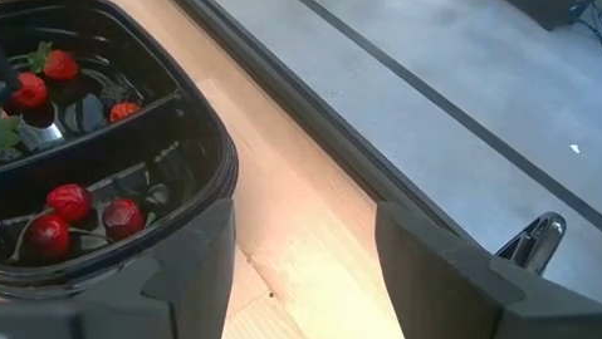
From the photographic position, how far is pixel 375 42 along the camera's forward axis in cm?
200.0

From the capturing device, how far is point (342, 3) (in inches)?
85.81

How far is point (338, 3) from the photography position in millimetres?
2175

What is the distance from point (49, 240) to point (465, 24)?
2419 millimetres

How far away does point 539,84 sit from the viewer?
6.586 feet

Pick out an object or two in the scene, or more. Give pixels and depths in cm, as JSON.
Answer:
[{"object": "tray", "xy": [54, 152], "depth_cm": 22.6}]

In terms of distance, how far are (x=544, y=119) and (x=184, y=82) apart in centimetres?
194.8

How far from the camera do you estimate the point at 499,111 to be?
6.009ft

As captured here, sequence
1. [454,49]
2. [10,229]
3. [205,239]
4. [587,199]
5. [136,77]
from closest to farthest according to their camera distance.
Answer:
[205,239]
[10,229]
[136,77]
[587,199]
[454,49]

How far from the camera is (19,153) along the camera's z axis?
244 millimetres

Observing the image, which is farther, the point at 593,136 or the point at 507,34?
the point at 507,34

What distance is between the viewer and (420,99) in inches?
70.14

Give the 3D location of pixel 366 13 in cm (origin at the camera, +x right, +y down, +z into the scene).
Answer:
(33.7, -81.7, 215.4)

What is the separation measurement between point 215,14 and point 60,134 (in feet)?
0.59

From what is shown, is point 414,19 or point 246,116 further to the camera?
point 414,19

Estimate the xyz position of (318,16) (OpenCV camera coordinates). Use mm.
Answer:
(85, -770, 2063)

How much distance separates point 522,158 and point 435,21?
0.94 metres

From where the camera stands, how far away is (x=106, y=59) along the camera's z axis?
0.32m
